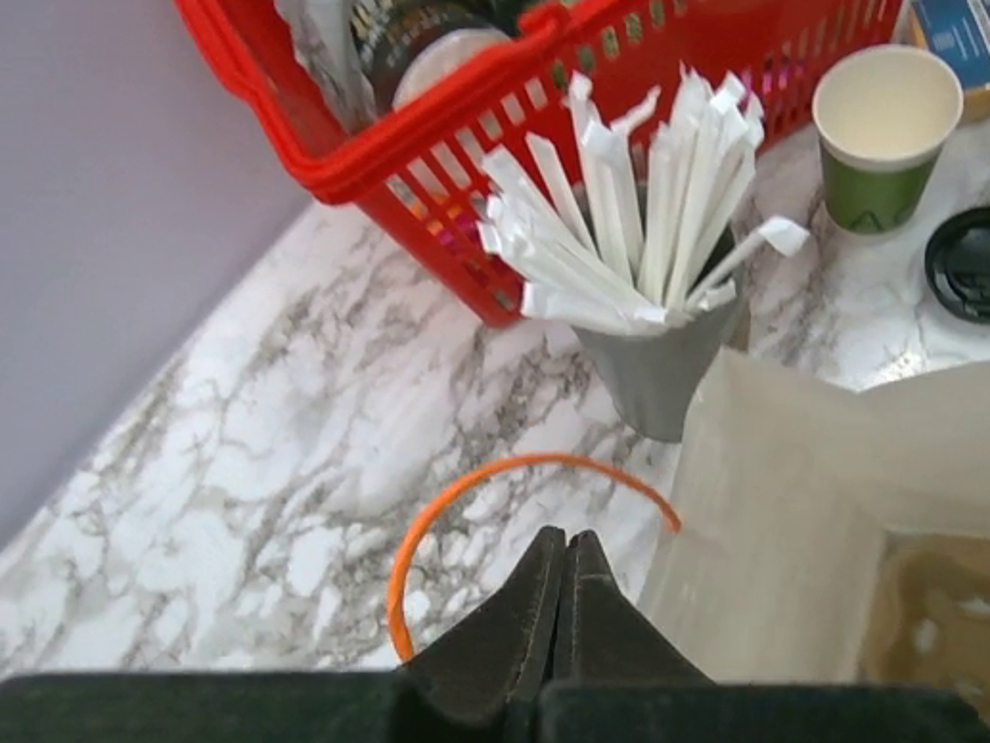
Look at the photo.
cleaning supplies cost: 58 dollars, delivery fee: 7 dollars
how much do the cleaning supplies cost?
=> the cleaning supplies cost 58 dollars.
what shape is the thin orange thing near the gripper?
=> a curved arc
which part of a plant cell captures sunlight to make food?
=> the chloroplasts capture sunlight so the plant can make sugar.
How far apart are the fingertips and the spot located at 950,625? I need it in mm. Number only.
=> 340
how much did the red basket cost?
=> the photo doesn't show any price for the basket, so i can't tell.
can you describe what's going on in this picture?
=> a dark gripper is reaching over a marble-patterned surface. there's a grey cup full of paper-wrapped sticks or straws, a red plastic basket with things in it, and a small green and white cup with a black lid nearby. a pale open container sits at the lower right, and a thin orange strand curves up by the gripper.
